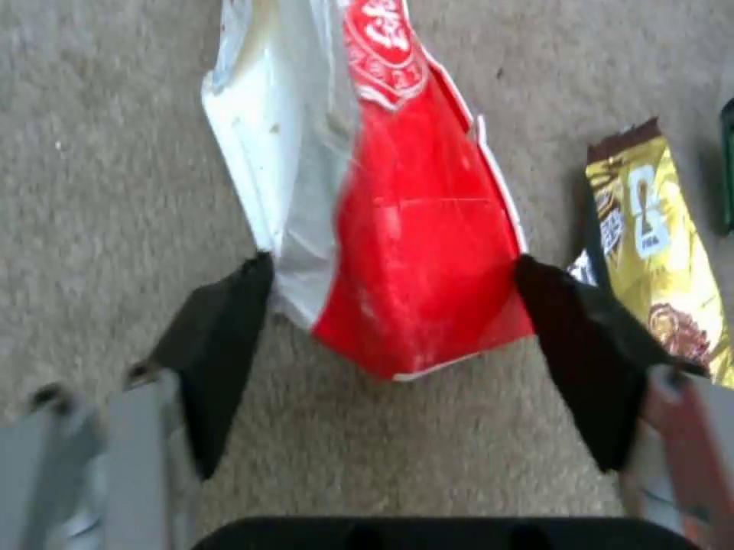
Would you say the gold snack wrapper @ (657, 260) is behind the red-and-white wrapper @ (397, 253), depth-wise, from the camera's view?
Yes
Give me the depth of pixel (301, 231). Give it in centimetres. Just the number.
11.7
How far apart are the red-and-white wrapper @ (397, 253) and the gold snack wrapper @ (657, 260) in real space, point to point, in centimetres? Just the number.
13.6
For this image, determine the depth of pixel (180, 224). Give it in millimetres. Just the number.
123
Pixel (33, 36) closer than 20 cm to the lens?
Yes
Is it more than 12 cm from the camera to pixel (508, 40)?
Yes
